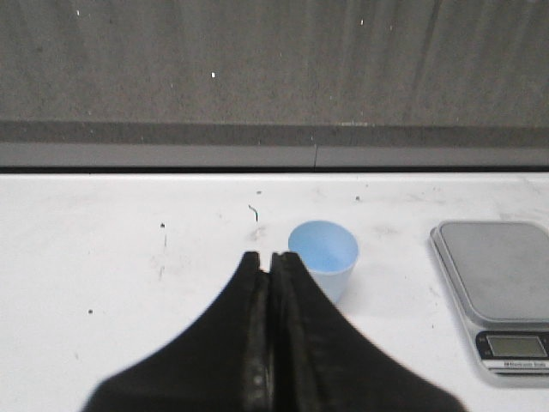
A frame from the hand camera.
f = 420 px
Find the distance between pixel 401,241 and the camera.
about 0.561 m
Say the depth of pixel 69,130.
about 0.596 m
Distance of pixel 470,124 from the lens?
about 0.619 m
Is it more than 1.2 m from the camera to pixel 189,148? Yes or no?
no
